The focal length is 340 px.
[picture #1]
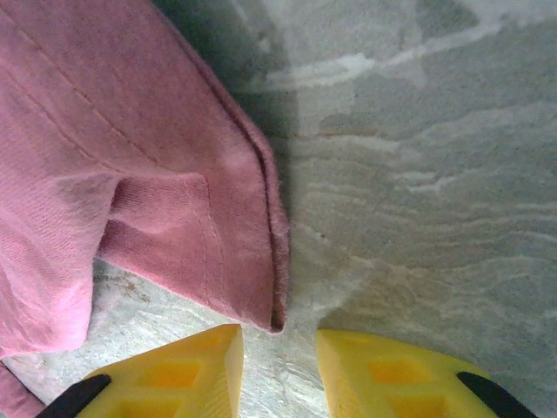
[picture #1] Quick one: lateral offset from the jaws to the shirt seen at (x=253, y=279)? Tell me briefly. Best guess: 0.3in left.
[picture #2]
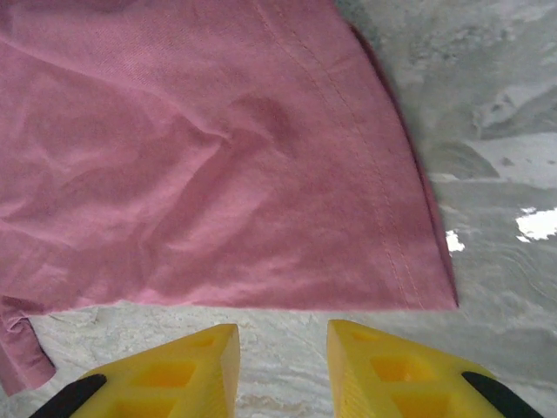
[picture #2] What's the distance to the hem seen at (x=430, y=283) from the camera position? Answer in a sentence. It's roughly 5.9in from the lens.
